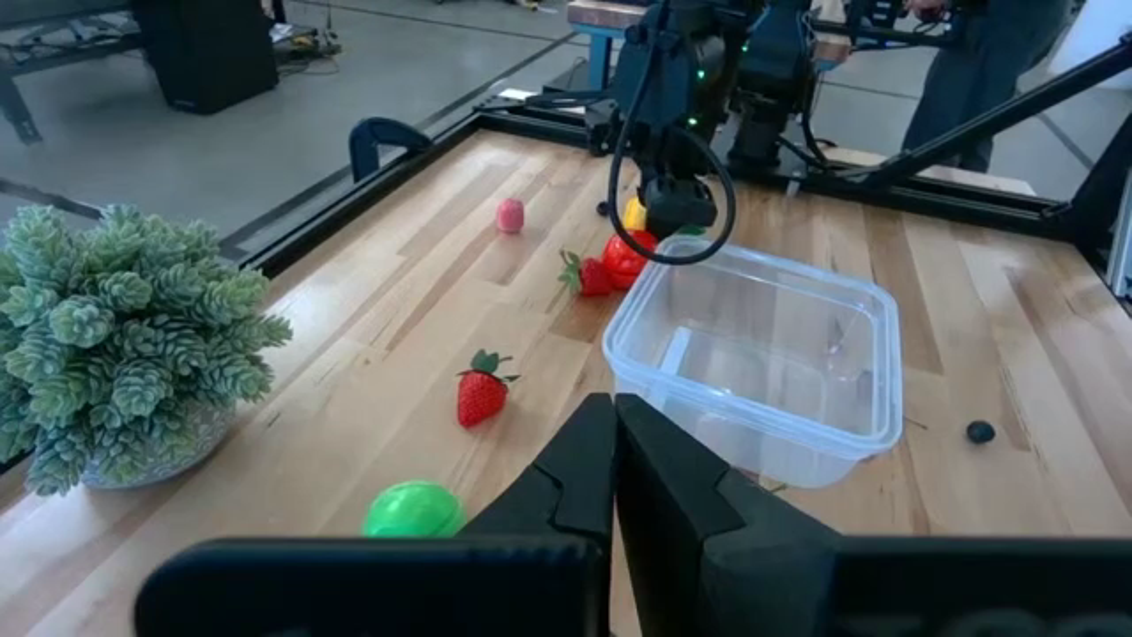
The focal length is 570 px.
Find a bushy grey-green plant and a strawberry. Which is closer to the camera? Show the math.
Bushy grey-green plant: pixel (135, 330), depth ≈ 25.6 cm
Strawberry: pixel (481, 397), depth ≈ 36.5 cm
Comparison: 25.6 < 36.5
Closer to the camera: bushy grey-green plant
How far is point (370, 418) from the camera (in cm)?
37.0
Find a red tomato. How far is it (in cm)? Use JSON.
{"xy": [619, 266], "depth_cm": 48.5}
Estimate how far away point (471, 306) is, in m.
0.470
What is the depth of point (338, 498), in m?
0.322
